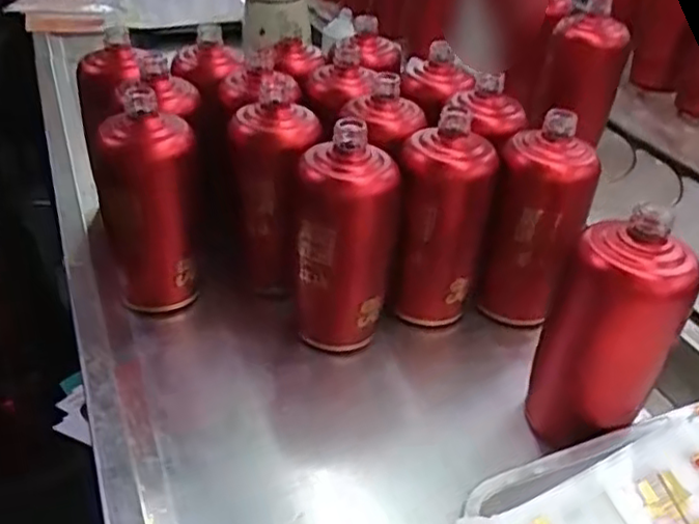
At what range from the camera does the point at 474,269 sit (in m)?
0.598

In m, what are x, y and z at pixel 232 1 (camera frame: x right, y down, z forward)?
(-0.264, -0.588, 1.541)

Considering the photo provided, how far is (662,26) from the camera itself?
3.692ft

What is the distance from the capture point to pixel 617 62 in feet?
2.582

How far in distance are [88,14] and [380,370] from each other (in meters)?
1.192

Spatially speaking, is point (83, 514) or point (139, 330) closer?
point (139, 330)

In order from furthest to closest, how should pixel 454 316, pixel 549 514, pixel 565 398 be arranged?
pixel 454 316, pixel 565 398, pixel 549 514

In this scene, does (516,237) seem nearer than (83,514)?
Yes

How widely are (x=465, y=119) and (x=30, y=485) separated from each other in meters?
1.012

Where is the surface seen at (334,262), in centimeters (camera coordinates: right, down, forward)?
(-1.2, 0.0, 53.0)

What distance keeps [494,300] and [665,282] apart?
8.21 inches

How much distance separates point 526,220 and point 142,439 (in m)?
0.360

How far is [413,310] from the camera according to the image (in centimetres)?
63.1

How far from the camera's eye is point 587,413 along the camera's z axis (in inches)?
19.36

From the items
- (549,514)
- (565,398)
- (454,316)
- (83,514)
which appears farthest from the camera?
(83,514)

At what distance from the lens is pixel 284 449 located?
1.649 feet

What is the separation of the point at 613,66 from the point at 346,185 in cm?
45.1

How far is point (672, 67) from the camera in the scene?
1130 mm

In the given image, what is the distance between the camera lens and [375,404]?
0.549 metres

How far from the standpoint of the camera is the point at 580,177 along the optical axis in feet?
1.891

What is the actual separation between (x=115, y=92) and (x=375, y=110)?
0.261 m

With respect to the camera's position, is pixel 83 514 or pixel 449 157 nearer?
pixel 449 157

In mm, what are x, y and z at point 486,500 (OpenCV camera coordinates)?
(90, 157, 448)
